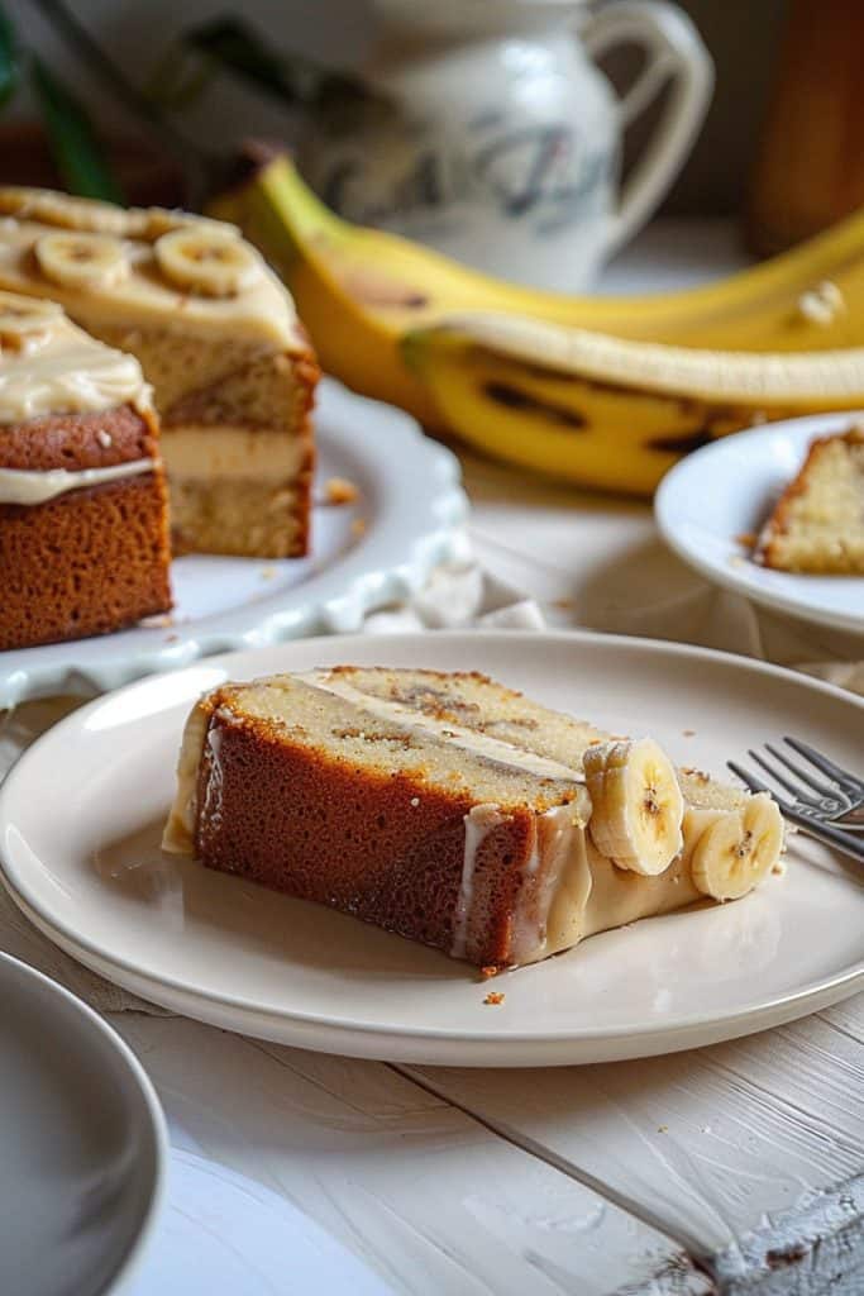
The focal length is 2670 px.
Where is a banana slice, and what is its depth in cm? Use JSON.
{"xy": [634, 805], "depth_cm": 50.2}
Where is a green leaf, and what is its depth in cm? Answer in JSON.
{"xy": [72, 139], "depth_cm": 107.6}
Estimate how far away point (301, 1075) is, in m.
0.49
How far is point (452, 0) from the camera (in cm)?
96.3
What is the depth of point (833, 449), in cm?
75.3
